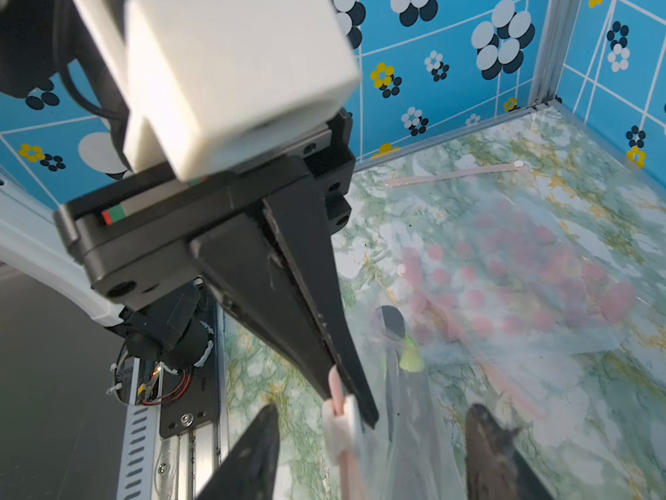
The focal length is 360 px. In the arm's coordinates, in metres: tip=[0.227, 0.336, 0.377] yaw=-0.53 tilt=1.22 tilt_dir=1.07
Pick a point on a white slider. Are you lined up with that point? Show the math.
White slider: at (339, 426)
Spot straight below the gripper: (371, 455)
Error right in the picture ≈ -0.010 m
Error up in the picture ≈ 0.007 m
Picture right, in the arm's axes = (cos(yaw), sin(yaw)) = (cos(-0.53), sin(-0.53)) = (0.863, -0.506)
Picture up, in the arm's axes = (-sin(yaw), cos(yaw)) = (0.506, 0.863)
Move = error right × picture right + error up × picture up = -0.010 × (0.863, -0.506) + 0.007 × (0.506, 0.863) = (-0.005, 0.011) m
New position = tip + move = (0.227, 0.336) + (-0.005, 0.011) = (0.222, 0.347) m
Distance to move = √((-0.005)² + 0.011²) = 0.012 m
Lined up (within 0.02 m)? 0.012 < 0.02, so yes
